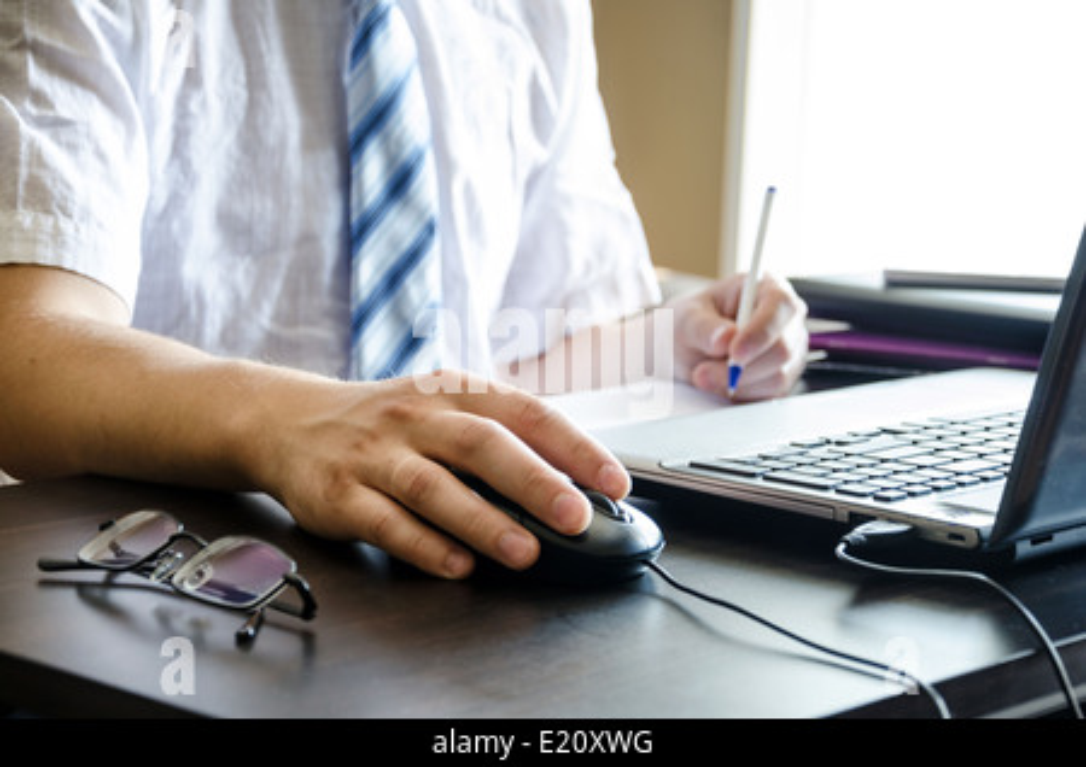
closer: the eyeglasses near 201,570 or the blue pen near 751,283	the eyeglasses
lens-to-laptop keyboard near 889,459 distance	41.9 in
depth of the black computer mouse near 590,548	36.6 in
